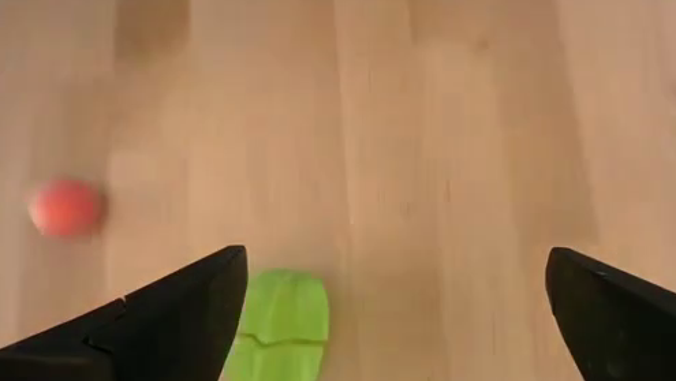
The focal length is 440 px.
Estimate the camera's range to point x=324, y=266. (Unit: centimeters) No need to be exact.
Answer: That's 25 cm.
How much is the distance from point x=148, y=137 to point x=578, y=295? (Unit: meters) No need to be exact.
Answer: roughly 0.25 m
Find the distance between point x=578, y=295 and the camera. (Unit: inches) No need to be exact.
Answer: The camera is 3 in from point x=578, y=295.
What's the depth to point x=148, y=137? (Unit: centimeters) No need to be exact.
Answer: I'd estimate 27 cm.
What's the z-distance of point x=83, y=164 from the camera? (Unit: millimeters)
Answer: About 267 mm from the camera.
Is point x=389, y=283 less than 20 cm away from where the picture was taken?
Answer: Nope.
